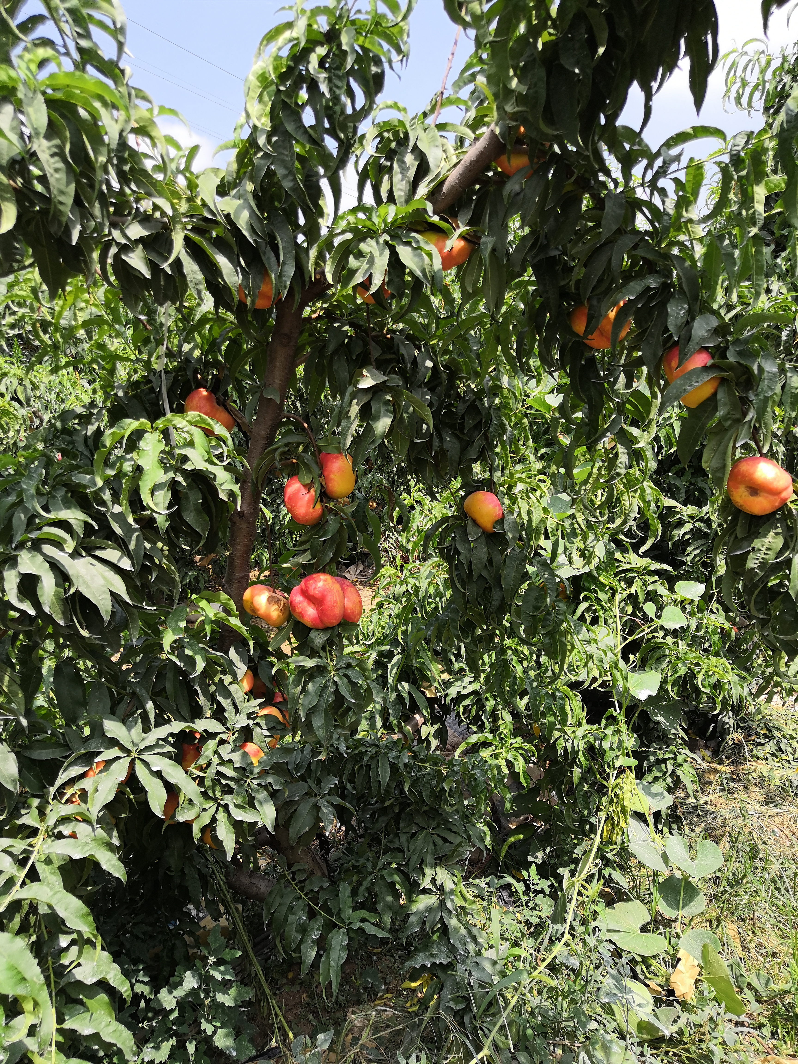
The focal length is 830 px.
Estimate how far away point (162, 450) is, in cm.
100.0
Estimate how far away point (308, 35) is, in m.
0.91
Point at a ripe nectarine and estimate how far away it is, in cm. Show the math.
Pixel: (602, 329)
Endpoints: (569, 320), (626, 333)
Span in pixels = √((626 - 569)² + (333 - 320)²) = 58 px
Physical span ≈ 7.0 cm
Distance = focal length · physical span / span in pixels = 830 · 7.0 / 58 = 100.2 cm
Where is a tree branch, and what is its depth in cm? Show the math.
Pixel: (264, 435)
Endpoints: (222, 639), (315, 279)
Span in pixels = √((315 - 222)² + (639 - 279)²) = 372 px
Physical span ≈ 53.4 cm
Distance = focal length · physical span / span in pixels = 830 · 53.4 / 372 = 119.1 cm
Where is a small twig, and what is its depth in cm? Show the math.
Pixel: (162, 373)
Endpoints: (166, 304), (172, 446)
Span in pixels = √((172 - 166)² + (446 - 304)²) = 142 px
Physical span ≈ 17.2 cm
Distance = focal length · physical span / span in pixels = 830 · 17.2 / 142 = 100.5 cm
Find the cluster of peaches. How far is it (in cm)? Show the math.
Pixel: (316, 586)
Endpoints: (301, 622), (329, 454)
Span in pixels = √((329 - 301)² + (622 - 454)²) = 170 px
Physical span ≈ 23.8 cm
Distance = focal length · physical span / span in pixels = 830 · 23.8 / 170 = 116.2 cm
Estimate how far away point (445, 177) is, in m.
1.00
